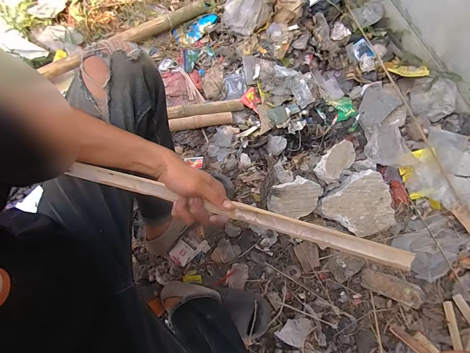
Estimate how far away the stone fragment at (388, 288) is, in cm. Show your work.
Edge pixels: (361, 274), (424, 300)
True size ~ 20.0 cm
Size in the image = sqrt((424 - 361)**2 + (300 - 274)**2) = 68 px
Focal length ~ 260 px
Depth = focal length * true size / size in the image = 260 * 20.0 / 68 = 76.5 cm
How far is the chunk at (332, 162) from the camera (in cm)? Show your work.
Edge pixels: (352, 143), (318, 178)
True size ~ 15.8 cm
Size in the image = sqrt((352 - 318)**2 + (178 - 143)**2) = 49 px
Depth = focal length * true size / size in the image = 260 * 15.8 / 49 = 83.8 cm
